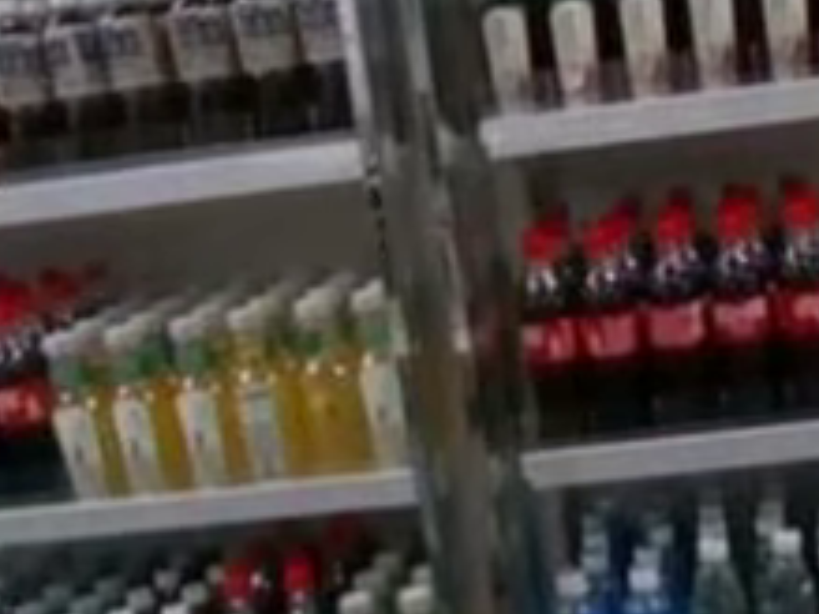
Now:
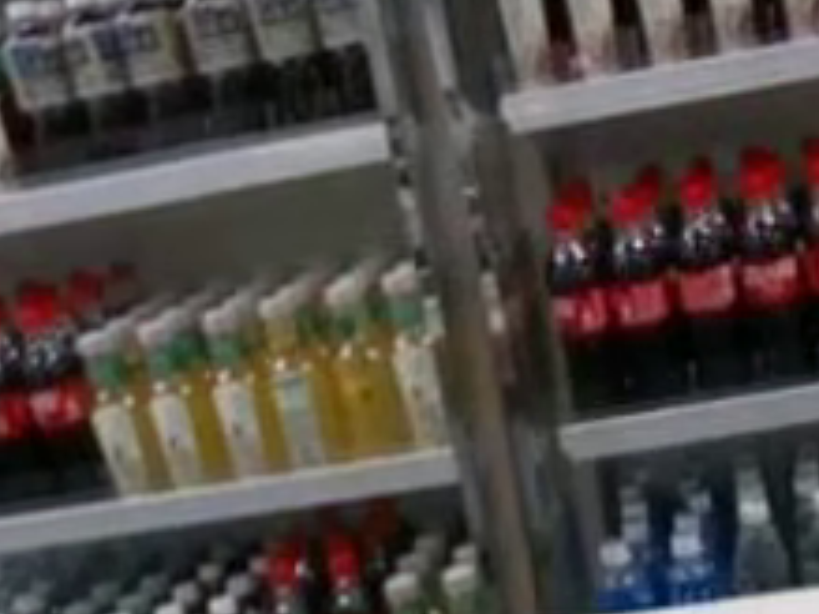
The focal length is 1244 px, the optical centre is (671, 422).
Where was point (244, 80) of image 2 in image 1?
[224, 90]
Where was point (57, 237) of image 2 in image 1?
[30, 236]
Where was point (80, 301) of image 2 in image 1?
[50, 300]
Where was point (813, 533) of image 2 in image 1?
[772, 573]
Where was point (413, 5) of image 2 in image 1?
[397, 25]
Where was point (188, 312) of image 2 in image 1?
[158, 317]
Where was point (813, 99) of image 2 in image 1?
[794, 140]
